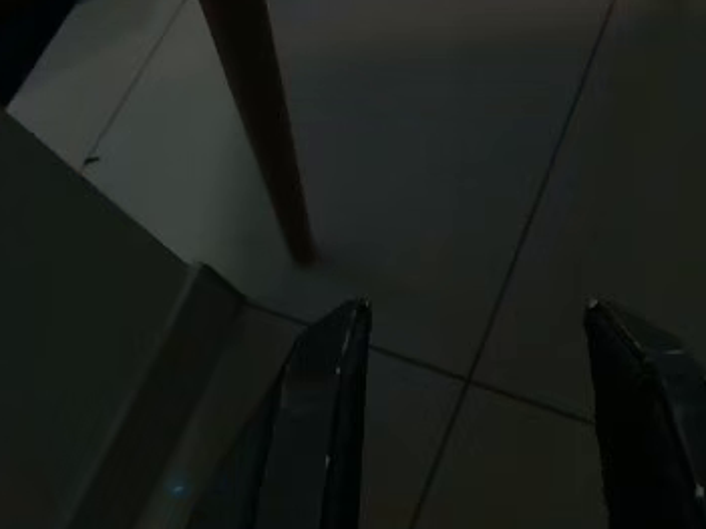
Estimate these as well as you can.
the spot at pixel (511, 196) distance from viewpoint (millimetres) = 830
which farther the spot at pixel (355, 324) vs the spot at pixel (270, 467) = spot at pixel (355, 324)
the spot at pixel (550, 81) range from camera (millimetres) = 865
closest to lens, the spot at pixel (270, 314) or the spot at pixel (614, 342) = spot at pixel (614, 342)
straight-line distance the spot at pixel (614, 342) to the spot at pixel (550, 81) (millimetres) = 820
